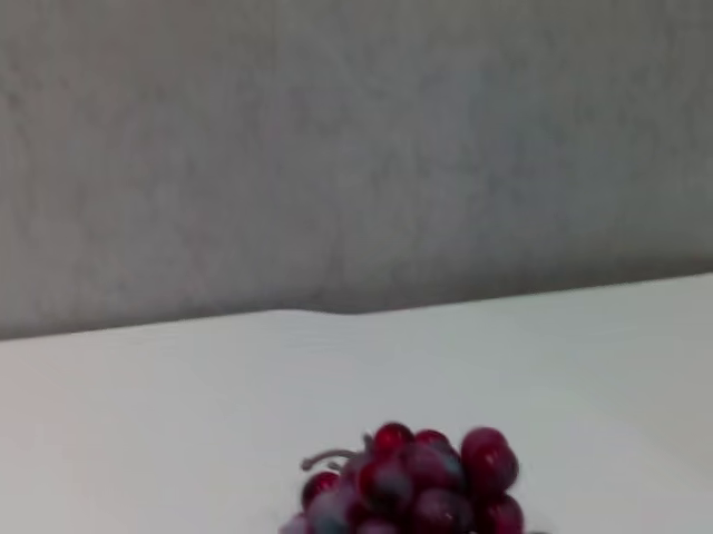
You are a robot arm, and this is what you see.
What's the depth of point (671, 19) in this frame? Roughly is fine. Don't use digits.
Forty-eight centimetres

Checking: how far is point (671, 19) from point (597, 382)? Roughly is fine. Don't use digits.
Twenty-seven centimetres

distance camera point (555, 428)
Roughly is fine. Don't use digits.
Thirty-three centimetres

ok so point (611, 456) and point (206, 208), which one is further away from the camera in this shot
Point (206, 208)

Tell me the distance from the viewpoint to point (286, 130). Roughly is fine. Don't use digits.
Forty-two centimetres

